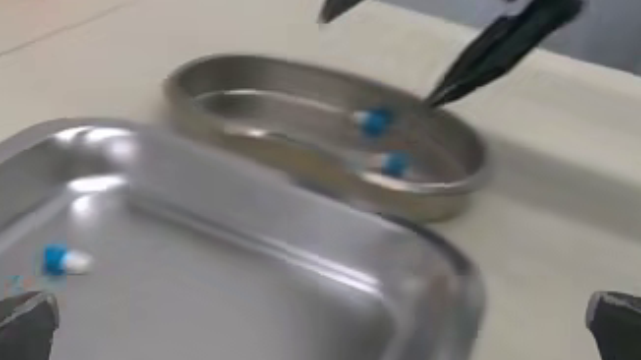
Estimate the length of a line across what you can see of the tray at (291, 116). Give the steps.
True size ~ 17.4 cm
Opposite edges: (173, 75), (483, 183)
Size in the image = sqrt((483 - 173)**2 + (183 - 75)**2) = 328 px
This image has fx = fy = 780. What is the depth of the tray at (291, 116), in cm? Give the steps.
Depth = focal length * true size / size in the image = 780 * 17.4 / 328 = 41.4 cm
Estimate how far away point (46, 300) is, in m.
0.097
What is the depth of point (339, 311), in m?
0.310
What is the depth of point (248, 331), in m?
0.292
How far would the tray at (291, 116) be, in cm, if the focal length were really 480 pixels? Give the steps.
Depth = focal length * true size / size in the image = 480 * 17.4 / 328 = 25.5 cm
